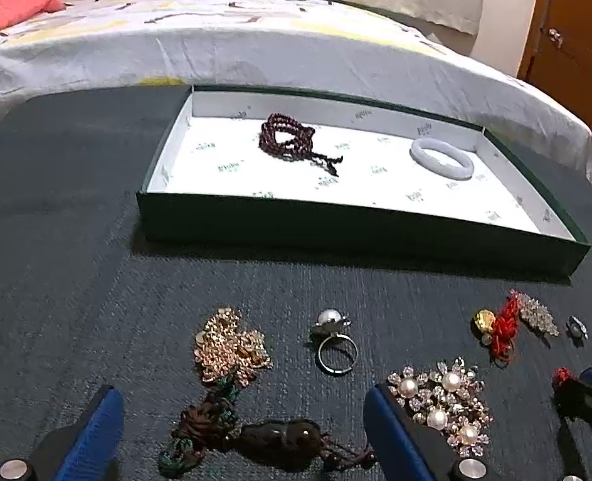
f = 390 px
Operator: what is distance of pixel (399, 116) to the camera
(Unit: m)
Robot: Its depth is about 0.390 m.
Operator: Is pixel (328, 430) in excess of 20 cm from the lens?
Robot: no
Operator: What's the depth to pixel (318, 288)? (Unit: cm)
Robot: It's 20.7 cm away.
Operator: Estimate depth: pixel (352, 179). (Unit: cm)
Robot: Estimated at 30.6 cm.
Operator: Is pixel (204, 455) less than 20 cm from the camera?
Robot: yes
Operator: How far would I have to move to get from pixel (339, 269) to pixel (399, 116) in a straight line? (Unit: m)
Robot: Straight line: 0.242 m.
